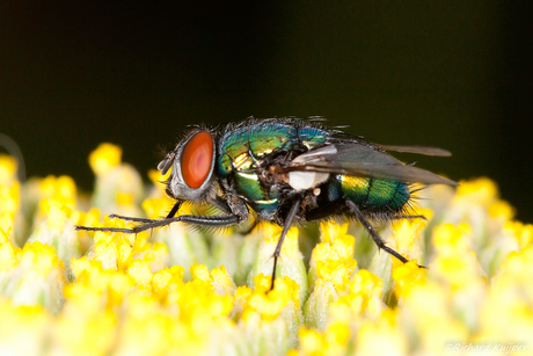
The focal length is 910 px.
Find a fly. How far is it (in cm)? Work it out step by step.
Position in the image: (285, 176)
Endpoints: (77, 229), (455, 183)
Apparent span = √((455 − 77)² + (229 − 183)²) = 381 px
Real span ≈ 1.4 cm
Depth = focal length × real span / apparent span = 910 × 1.4 / 381 = 3.3 cm
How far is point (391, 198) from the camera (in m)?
0.033
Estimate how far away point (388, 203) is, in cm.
3.3
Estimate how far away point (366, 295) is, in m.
0.028
